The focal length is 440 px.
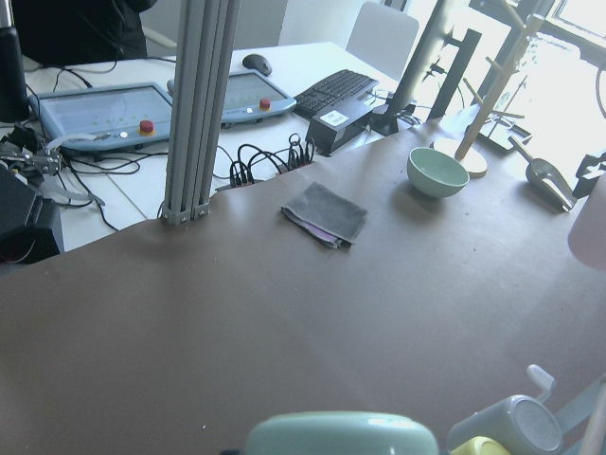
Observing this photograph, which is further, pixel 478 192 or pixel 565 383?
pixel 478 192

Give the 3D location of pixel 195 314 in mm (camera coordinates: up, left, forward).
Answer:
(-121, 155, 635)

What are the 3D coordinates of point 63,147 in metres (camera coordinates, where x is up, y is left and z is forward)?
(0.186, 0.539, 0.991)

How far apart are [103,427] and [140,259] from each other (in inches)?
11.06

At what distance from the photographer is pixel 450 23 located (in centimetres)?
113.0

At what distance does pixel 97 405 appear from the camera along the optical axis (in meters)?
0.495

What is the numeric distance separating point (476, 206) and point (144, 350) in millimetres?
909

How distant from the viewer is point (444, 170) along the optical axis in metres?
1.112

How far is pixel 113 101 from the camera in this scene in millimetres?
1193

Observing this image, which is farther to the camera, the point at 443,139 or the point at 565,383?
the point at 443,139

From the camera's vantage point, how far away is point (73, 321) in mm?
577

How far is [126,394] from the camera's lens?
51.3 cm

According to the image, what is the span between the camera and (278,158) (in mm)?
1182

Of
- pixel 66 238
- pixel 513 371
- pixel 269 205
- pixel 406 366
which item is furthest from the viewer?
pixel 269 205

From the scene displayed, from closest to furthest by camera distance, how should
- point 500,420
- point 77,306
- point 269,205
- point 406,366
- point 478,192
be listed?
point 500,420
point 77,306
point 406,366
point 269,205
point 478,192

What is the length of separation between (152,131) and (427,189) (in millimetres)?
693

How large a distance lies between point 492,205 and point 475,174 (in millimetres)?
129

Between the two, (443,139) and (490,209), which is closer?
(490,209)

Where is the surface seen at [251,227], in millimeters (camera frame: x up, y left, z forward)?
(6, 99, 840)

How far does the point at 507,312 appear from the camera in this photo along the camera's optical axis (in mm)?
818

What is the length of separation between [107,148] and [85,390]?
2.172ft

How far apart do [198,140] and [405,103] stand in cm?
72.7

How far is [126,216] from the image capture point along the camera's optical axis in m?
0.883
